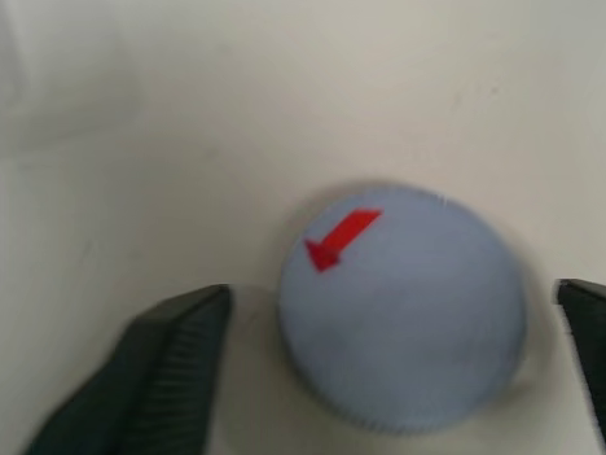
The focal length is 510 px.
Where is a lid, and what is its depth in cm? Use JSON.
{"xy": [400, 309], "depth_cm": 9.4}
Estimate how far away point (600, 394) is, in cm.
8.6
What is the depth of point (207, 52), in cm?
12.8
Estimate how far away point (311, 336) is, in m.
0.094
